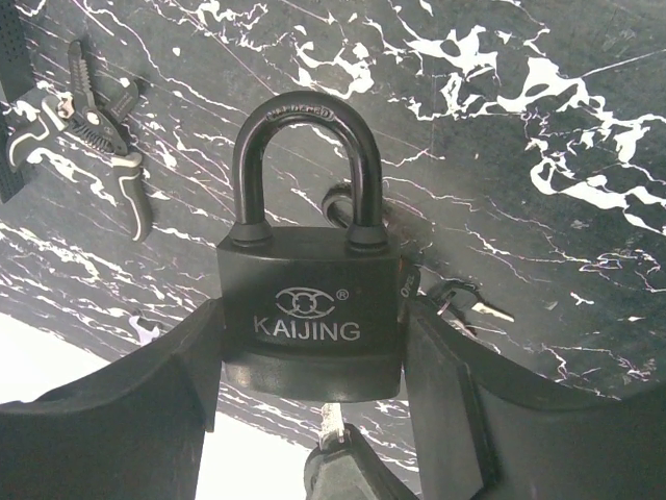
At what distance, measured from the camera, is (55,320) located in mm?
595

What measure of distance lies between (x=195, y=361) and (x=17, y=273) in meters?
0.538

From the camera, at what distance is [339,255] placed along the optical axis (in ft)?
0.418

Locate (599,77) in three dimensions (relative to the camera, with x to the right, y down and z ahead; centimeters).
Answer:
(11.3, -7.3, 19.3)

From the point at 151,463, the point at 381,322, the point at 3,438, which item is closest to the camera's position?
the point at 3,438

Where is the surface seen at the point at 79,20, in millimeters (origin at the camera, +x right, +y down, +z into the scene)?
(-142, -129, 249)

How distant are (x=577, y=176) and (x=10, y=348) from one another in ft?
2.561

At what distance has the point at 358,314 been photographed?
0.425 ft

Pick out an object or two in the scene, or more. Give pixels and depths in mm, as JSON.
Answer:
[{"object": "curved dark shackle", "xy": [365, 172], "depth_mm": 120}]

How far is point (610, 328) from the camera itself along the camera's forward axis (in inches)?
11.71

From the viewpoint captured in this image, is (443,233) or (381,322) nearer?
(381,322)

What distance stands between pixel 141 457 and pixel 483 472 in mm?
60

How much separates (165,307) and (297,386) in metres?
0.374

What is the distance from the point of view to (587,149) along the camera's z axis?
0.217 m

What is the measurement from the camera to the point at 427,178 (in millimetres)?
256

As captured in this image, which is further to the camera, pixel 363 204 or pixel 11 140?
pixel 11 140

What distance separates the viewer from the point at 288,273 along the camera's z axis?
0.127m

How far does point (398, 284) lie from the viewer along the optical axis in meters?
0.131
